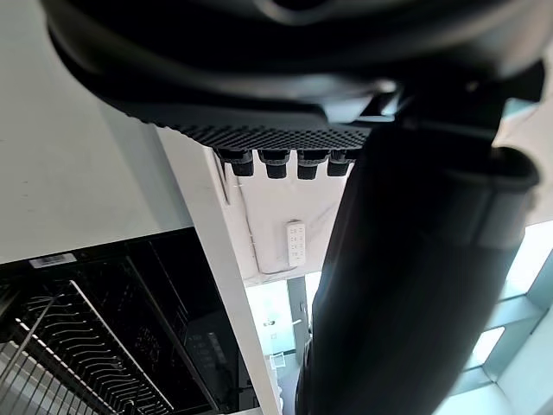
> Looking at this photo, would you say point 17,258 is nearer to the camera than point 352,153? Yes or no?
No
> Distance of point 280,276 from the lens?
Approx. 120.1 centimetres
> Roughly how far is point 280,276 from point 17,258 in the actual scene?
Approx. 95.5 centimetres
